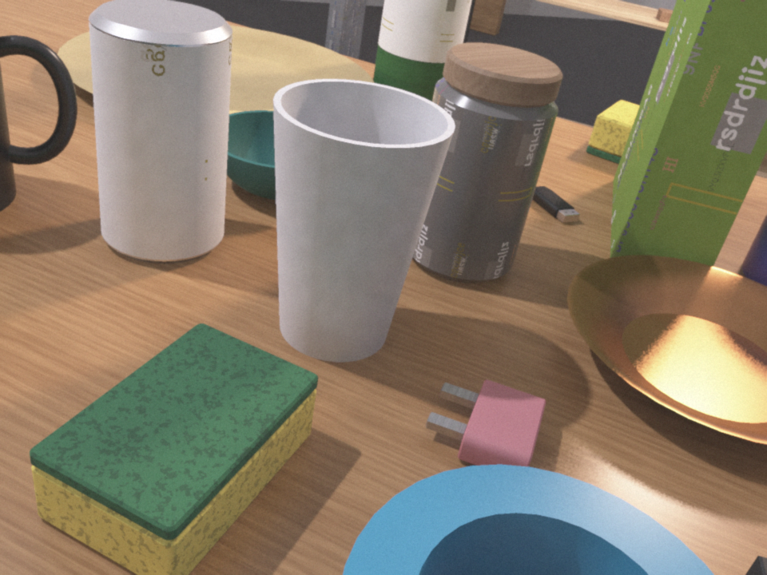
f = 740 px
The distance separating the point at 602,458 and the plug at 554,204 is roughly 23.7 cm.
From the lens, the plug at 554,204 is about 51.8 cm away.
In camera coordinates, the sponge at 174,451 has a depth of 24.6 cm.
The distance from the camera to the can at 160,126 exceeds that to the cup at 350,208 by 5.4 cm.
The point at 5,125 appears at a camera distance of 40.5 cm.
